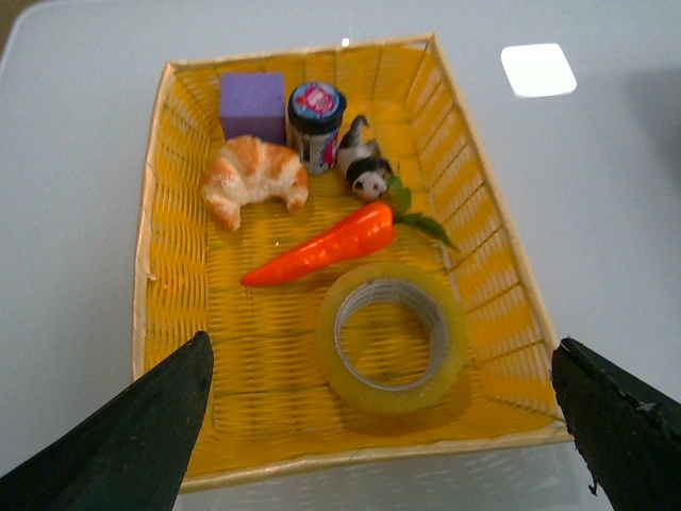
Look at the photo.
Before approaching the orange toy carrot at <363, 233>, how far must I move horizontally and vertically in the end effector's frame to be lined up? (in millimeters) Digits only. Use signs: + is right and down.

11, 88

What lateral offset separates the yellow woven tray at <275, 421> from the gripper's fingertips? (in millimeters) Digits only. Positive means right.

-57

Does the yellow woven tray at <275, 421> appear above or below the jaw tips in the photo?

below

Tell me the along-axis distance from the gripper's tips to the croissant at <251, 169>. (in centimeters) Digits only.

28.2

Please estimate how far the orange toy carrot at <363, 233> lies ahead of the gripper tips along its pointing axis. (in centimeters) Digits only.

24.0

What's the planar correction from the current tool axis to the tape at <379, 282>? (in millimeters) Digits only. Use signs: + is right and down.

21, 104

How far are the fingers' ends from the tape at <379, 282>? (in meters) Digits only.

0.218

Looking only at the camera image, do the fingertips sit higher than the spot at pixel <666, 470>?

yes

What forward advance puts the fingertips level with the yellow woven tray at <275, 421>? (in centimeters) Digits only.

13.8

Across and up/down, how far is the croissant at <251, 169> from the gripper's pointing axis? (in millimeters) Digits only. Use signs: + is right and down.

-85, 46

